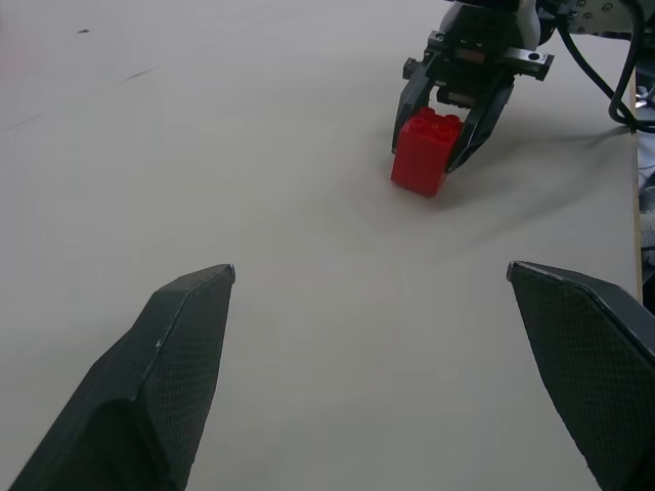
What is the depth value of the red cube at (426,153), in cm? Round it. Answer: ~24 cm
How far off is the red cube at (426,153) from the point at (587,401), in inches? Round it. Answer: ~7 in
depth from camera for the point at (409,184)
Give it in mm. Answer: ~251 mm
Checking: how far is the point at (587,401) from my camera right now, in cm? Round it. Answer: ~7 cm
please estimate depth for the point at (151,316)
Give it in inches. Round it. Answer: ~3 in
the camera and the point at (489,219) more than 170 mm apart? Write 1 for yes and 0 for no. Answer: 1
